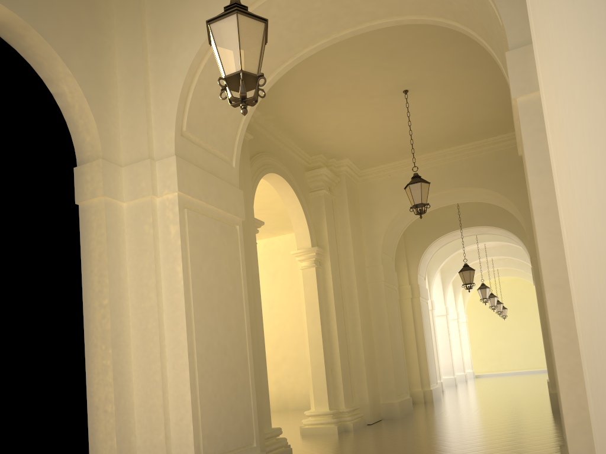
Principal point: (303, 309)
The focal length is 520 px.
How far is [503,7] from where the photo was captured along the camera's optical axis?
4532 mm

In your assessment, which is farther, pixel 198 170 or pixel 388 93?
pixel 388 93

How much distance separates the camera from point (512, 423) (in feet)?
34.2

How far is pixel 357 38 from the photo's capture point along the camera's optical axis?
27.1 feet

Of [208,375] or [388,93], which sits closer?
[208,375]

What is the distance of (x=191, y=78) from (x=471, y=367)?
29964 millimetres

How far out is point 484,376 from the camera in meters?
32.8

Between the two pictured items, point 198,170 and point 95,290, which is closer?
point 95,290

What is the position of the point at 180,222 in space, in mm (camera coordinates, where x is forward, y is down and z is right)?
(5879, -988, -1386)

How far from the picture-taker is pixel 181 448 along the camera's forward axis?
222 inches

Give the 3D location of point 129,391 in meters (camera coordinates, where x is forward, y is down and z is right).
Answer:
(5.78, 0.91, -1.93)

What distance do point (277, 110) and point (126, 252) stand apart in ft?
18.4

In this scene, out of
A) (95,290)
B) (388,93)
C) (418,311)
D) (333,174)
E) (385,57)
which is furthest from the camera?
(418,311)

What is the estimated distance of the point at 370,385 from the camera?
1279 centimetres

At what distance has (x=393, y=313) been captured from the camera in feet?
46.2

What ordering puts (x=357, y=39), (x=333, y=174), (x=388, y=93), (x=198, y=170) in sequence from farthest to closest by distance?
(x=333, y=174) → (x=388, y=93) → (x=357, y=39) → (x=198, y=170)

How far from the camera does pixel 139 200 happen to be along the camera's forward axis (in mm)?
5993

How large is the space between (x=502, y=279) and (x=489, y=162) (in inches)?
999

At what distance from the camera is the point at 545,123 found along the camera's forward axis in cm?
141

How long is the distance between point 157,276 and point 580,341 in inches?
202

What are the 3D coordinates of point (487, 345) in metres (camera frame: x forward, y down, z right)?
(37.56, 2.61, 13.40)

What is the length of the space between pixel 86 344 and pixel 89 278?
0.74 m

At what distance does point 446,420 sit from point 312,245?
16.8 feet
